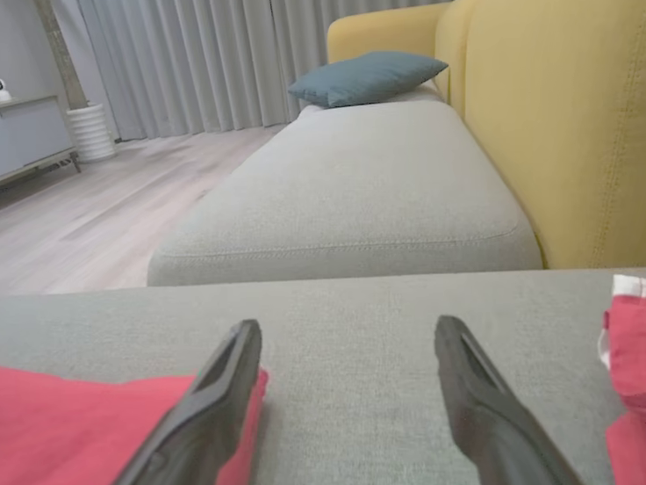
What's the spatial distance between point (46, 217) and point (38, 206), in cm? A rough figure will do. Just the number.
29
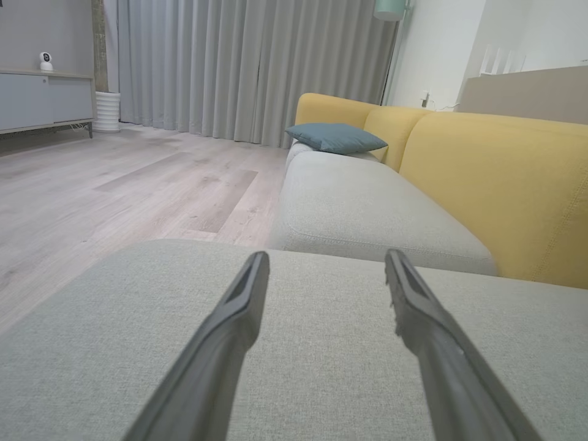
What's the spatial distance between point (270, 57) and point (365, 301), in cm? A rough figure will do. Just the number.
365
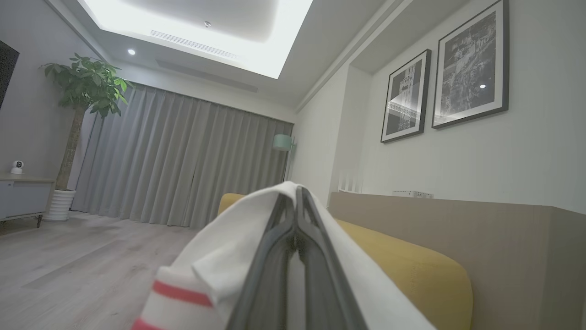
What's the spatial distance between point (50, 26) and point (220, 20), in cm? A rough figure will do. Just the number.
178
